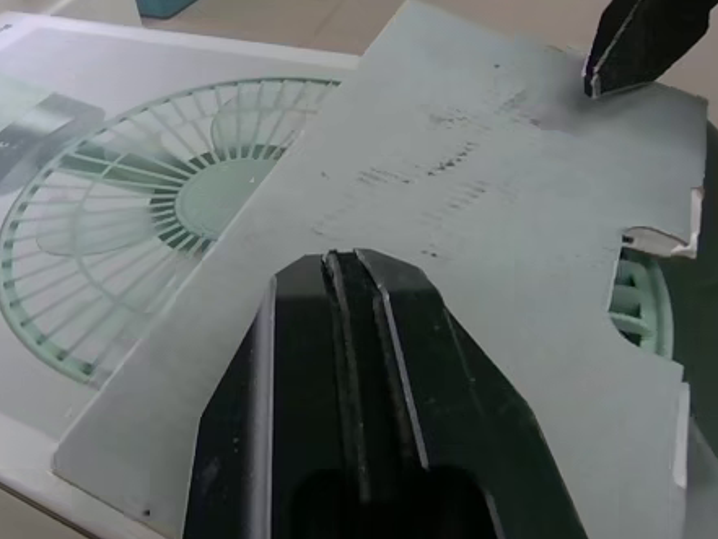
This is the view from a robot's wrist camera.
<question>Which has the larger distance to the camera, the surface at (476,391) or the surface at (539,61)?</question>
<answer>The surface at (539,61) is further away.</answer>
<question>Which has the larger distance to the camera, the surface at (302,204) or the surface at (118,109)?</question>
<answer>The surface at (118,109) is further away.</answer>
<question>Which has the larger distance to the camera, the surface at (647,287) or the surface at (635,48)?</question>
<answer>The surface at (635,48) is further away.</answer>
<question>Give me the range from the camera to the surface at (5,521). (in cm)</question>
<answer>Somewhere near 11.6 cm.</answer>
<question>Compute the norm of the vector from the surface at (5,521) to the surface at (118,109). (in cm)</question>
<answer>About 10.7 cm apart.</answer>
